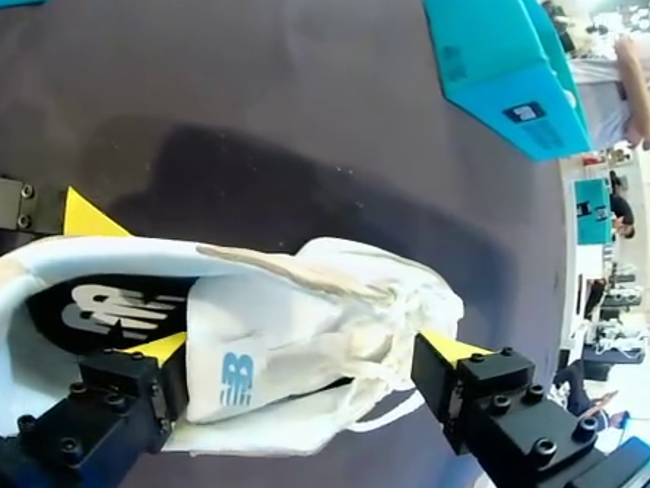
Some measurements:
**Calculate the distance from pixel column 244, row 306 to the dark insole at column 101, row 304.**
2.8 inches.

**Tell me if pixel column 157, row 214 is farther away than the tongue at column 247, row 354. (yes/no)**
Yes.

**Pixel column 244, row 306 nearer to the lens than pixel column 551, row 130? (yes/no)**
Yes.

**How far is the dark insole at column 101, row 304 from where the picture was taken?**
4.3 inches.

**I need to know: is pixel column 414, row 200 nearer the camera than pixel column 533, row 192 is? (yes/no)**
Yes.

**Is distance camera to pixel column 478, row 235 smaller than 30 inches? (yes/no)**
Yes.

